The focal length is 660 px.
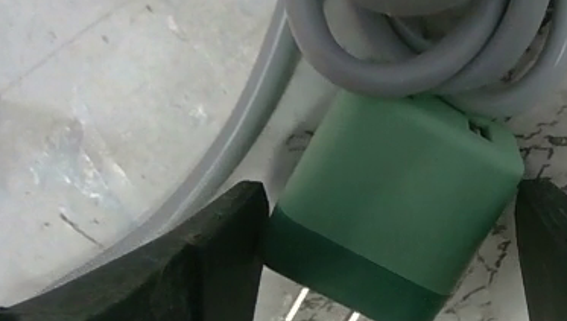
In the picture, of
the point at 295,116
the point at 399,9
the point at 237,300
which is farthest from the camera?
the point at 295,116

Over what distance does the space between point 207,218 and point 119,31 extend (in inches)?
2.28

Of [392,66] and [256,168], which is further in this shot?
[256,168]

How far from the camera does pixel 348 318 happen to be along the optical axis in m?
0.17

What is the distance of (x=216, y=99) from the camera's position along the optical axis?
159 millimetres

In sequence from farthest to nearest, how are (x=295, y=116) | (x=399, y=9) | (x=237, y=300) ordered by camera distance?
(x=295, y=116), (x=237, y=300), (x=399, y=9)

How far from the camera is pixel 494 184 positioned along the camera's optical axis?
123 millimetres

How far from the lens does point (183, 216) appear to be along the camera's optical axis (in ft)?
0.55

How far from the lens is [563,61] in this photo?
4.93 inches

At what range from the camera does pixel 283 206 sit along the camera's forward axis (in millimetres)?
134

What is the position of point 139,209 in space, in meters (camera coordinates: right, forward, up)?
(-0.034, 0.174, -0.012)

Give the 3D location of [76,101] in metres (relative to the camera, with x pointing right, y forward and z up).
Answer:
(-0.047, 0.168, 0.014)

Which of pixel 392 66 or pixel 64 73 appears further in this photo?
pixel 64 73

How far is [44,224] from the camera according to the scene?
18.2 cm

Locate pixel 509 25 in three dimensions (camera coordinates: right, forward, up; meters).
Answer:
(0.040, 0.112, 0.024)

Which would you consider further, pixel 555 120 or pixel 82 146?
pixel 82 146

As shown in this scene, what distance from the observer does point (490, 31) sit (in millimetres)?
114

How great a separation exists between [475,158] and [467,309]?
5.7 centimetres

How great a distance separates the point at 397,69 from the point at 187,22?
2.25 inches

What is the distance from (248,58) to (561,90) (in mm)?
71

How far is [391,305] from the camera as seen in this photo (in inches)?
5.31

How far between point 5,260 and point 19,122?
39 millimetres

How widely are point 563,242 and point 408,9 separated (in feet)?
0.15
